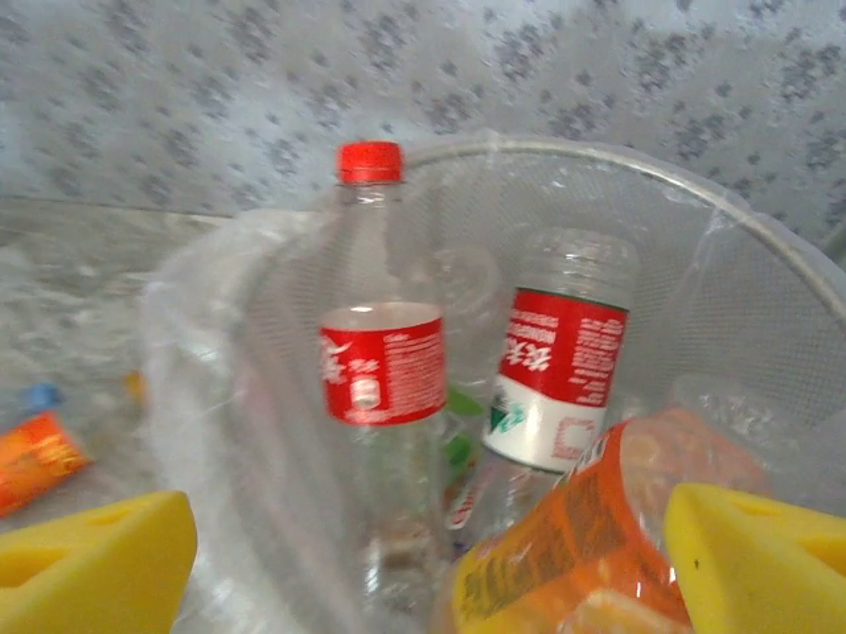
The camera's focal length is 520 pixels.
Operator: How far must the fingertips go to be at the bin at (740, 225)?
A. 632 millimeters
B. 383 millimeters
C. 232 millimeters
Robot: C
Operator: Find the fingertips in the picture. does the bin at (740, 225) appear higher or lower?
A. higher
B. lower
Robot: A
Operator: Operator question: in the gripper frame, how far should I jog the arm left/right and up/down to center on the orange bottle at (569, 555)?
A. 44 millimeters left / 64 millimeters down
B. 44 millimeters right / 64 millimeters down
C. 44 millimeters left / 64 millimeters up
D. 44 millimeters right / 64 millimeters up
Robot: B
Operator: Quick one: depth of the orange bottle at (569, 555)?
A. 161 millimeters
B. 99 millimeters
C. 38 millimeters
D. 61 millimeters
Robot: A
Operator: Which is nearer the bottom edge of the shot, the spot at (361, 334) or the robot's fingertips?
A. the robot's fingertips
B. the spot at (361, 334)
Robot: A
